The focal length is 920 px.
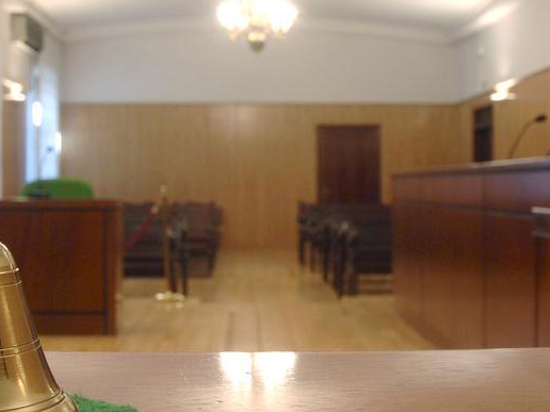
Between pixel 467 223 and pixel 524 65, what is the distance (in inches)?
276

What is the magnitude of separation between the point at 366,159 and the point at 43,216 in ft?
31.1

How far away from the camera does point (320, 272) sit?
1003cm

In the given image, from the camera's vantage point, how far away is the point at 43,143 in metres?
13.5

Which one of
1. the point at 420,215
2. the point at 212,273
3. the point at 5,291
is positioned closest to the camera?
the point at 5,291

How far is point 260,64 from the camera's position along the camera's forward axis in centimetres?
1471

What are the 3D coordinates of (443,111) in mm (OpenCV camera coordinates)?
(2782, -1560, 14893)

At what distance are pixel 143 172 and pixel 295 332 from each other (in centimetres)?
922

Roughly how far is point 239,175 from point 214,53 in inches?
78.4

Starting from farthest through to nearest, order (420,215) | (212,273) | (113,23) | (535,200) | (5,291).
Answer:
(113,23)
(212,273)
(420,215)
(535,200)
(5,291)

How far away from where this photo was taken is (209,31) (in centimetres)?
1459

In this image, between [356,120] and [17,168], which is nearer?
[17,168]

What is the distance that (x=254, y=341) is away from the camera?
18.3ft

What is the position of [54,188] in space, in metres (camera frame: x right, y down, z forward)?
(-1.56, -0.13, 6.62)

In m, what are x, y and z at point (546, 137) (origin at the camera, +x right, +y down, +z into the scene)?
(3.15, -0.79, 10.47)

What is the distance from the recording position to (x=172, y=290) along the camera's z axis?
795cm

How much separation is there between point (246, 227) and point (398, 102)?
319 centimetres

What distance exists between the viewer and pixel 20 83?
11978 millimetres

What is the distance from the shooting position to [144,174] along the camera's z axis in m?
14.8

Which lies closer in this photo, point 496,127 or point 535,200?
point 535,200

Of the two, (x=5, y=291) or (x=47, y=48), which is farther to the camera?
(x=47, y=48)

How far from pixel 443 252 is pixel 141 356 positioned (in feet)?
15.6

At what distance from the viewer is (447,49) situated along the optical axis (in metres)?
14.9
